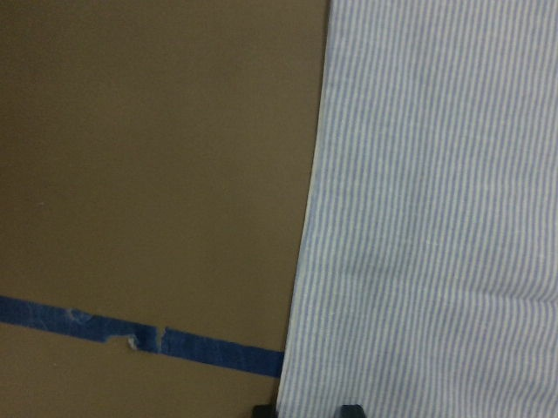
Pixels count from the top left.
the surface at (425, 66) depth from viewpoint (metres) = 0.151
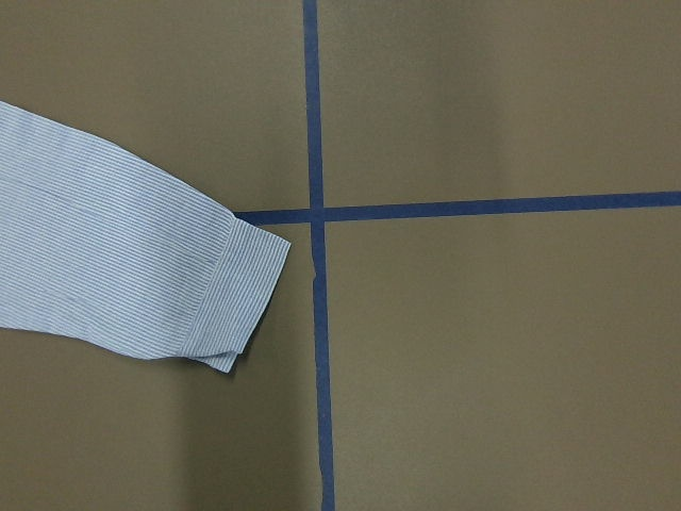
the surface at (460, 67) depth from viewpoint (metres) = 0.345
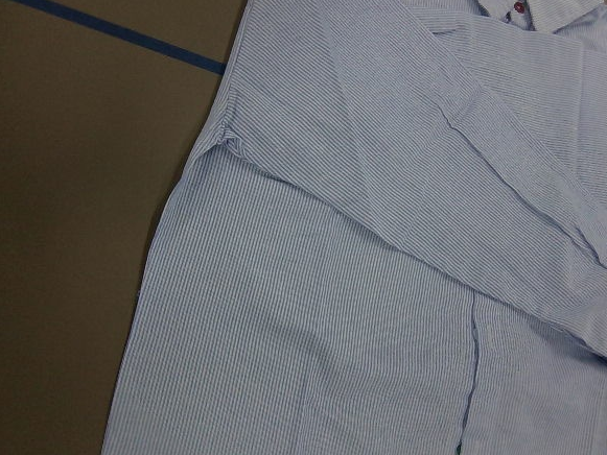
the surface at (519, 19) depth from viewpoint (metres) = 0.470
